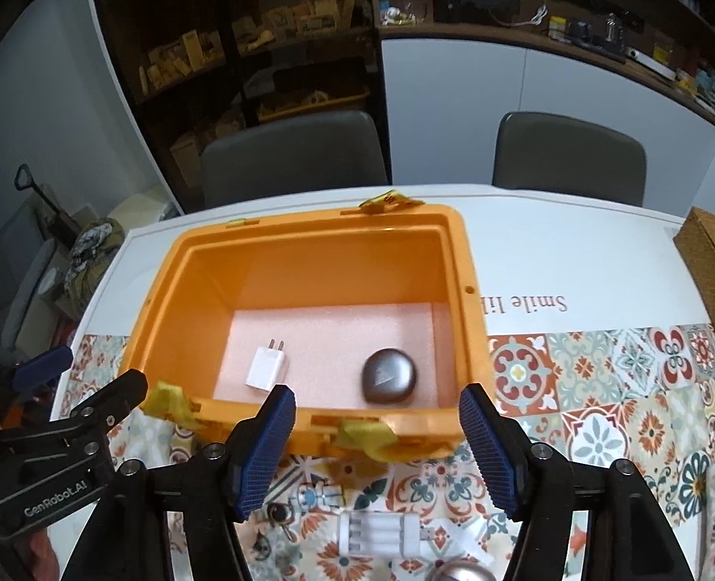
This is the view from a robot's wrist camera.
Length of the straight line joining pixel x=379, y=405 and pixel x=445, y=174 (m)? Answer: The straight-line distance between pixel x=379, y=405 and pixel x=445, y=174 is 0.824 m.
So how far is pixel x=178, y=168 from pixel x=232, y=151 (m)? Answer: The estimated distance from pixel x=232, y=151 to pixel x=178, y=168 is 0.704 m.
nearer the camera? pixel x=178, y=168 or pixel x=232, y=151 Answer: Comparing pixel x=178, y=168 and pixel x=232, y=151, the smaller distance from the camera belongs to pixel x=232, y=151.
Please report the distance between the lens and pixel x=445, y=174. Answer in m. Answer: Pixel x=445, y=174 sits 0.911 m from the camera.
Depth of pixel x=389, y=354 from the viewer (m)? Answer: The camera is separated from pixel x=389, y=354 by 0.303 m.
